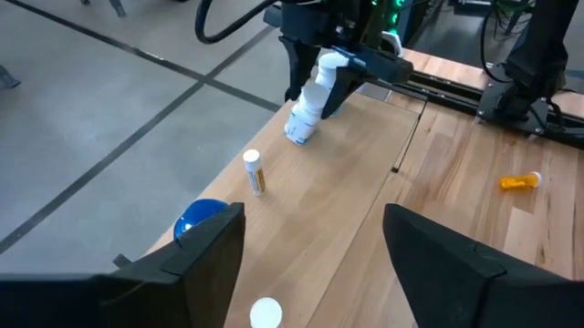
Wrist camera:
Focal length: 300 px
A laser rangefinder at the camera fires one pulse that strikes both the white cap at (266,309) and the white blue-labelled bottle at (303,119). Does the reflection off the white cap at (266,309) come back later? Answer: no
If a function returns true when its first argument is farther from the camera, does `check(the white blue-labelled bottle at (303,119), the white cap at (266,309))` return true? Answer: yes
